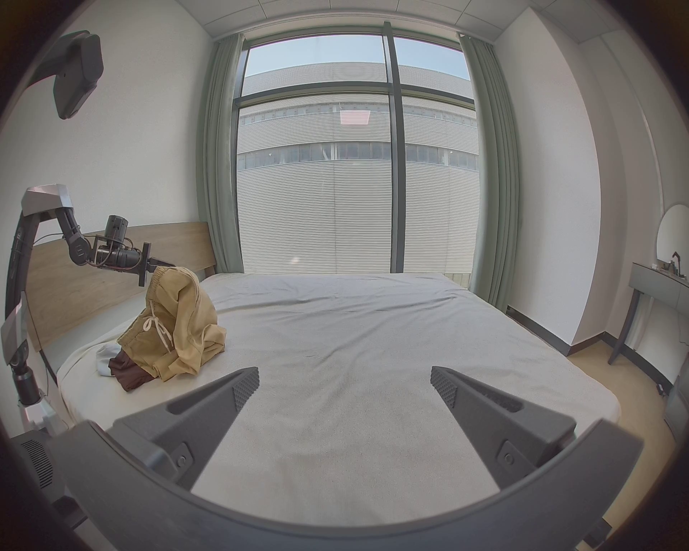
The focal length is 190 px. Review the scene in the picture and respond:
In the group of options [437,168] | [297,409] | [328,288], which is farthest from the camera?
[437,168]

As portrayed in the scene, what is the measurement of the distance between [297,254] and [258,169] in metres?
0.844

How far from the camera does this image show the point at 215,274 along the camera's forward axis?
1410 mm

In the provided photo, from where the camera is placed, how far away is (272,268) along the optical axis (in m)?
1.617

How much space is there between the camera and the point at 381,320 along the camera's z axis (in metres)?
0.738

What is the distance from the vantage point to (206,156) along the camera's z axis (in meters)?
1.186

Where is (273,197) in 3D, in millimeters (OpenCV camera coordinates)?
(-607, -678, 1473)

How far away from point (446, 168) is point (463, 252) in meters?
0.744

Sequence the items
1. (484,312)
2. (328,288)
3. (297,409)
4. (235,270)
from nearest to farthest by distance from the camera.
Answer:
(297,409) < (484,312) < (328,288) < (235,270)

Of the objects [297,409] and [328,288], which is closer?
[297,409]

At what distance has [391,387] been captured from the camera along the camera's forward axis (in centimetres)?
40.6

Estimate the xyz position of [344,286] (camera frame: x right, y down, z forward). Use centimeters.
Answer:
(0.3, 6.8, 116.6)

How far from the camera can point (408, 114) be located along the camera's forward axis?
1.212 metres

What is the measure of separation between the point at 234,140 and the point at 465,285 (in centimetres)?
251.9

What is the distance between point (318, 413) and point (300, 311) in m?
0.529

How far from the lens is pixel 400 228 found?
1.414m

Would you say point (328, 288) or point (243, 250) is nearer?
point (328, 288)

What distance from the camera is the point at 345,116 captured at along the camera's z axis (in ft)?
4.258

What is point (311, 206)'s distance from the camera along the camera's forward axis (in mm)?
1499

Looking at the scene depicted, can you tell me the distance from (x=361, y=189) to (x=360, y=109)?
0.746 meters

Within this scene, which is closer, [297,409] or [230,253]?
[297,409]

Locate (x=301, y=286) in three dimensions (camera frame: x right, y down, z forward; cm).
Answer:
(-27.1, 6.7, 118.0)

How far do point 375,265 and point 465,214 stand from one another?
92.0cm
